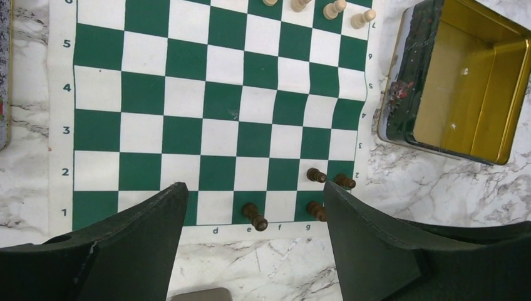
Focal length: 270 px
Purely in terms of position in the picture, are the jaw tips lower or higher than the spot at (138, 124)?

Lower.

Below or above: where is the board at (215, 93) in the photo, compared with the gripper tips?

Above.

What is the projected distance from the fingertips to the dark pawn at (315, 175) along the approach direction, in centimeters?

9.4 centimeters.

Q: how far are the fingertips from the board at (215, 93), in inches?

6.0 inches.

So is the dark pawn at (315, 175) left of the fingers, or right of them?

Right.

